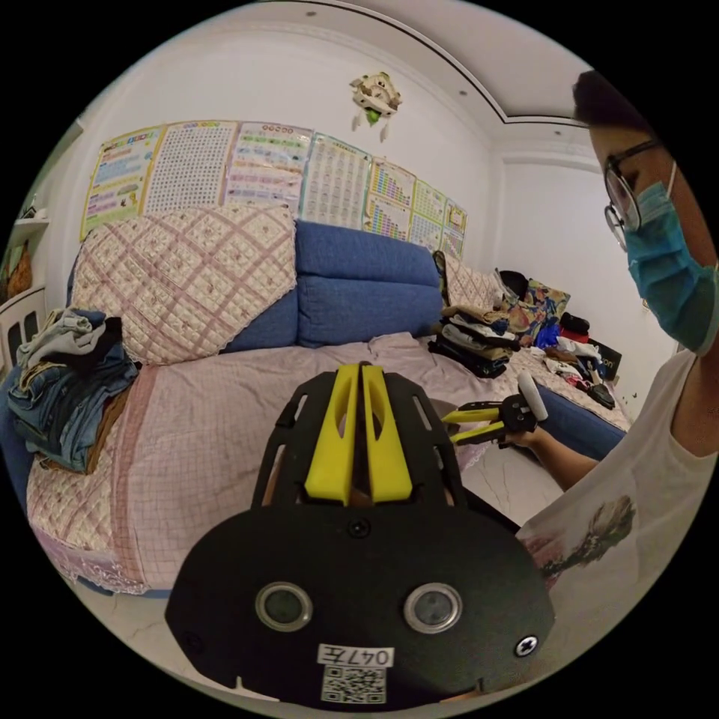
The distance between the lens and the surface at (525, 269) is 3.22 m.
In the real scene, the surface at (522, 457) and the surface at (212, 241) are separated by 3.68 m, point to point.
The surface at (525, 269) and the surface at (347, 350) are 4.12 m apart.
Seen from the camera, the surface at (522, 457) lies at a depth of 2.02 m.
